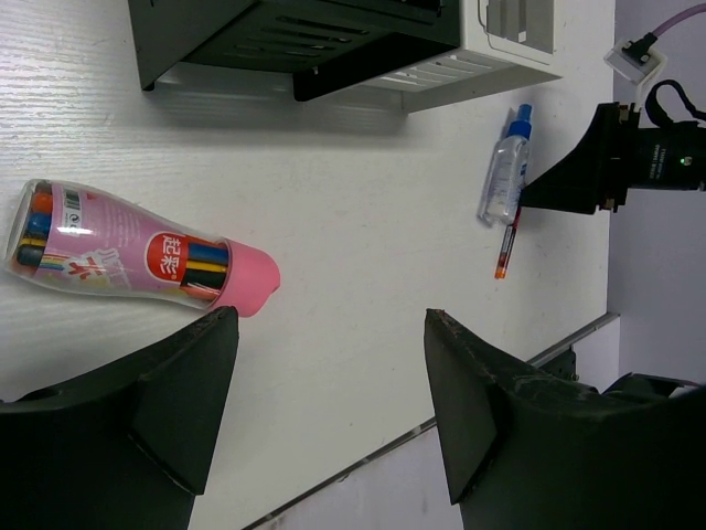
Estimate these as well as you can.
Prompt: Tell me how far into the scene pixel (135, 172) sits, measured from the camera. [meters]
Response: Roughly 0.234m.

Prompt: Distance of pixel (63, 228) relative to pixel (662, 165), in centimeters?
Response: Best guess: 45.4cm.

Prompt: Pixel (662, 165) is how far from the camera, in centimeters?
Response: Somewhere near 38.1cm.

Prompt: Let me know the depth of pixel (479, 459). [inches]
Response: 3.4in from the camera.

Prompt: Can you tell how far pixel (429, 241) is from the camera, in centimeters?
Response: Depth: 40.0cm.

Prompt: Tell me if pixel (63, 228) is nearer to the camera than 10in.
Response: yes

